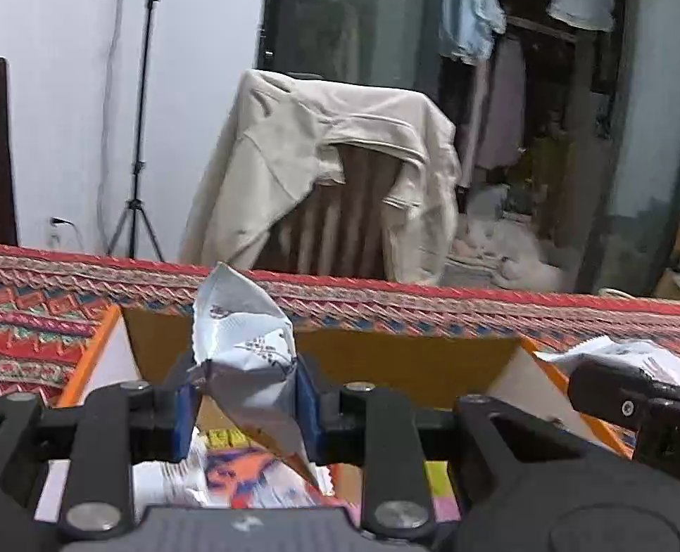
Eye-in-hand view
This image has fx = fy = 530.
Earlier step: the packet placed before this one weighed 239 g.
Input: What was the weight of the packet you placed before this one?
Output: It weighed 239 g.
Input: So how far away from us is the crumpled silver snack packet at (247, 364) in this picture?
Output: In camera coordinates, the crumpled silver snack packet at (247, 364) has a depth of 0.14m.
Input: In this picture, how far from the camera is the open cardboard box at (402, 361)?
Output: The distance from the camera to the open cardboard box at (402, 361) is 0.40m.
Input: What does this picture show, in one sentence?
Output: Your gripper is holding a crumpled white packet over an open box of packets on a table with a patterned cloth.
Input: If I'm looking through this camera, how far away is the surface at (392, 204)?
Output: The z-distance from the camera to the surface at (392, 204) is 1.17m.
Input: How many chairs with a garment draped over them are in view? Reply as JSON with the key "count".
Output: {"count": 1}
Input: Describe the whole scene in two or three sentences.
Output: In the foreground, your black gripper holds a pale crumpled packet above an open box with orange edges, which has colourful packets inside and sits on a red patterned cloth. Behind it, a cream garment is draped over a chair, with a thin black tripod stand by the white wall on the left. Clothes hang in a darker area beyond glass panels on the right.
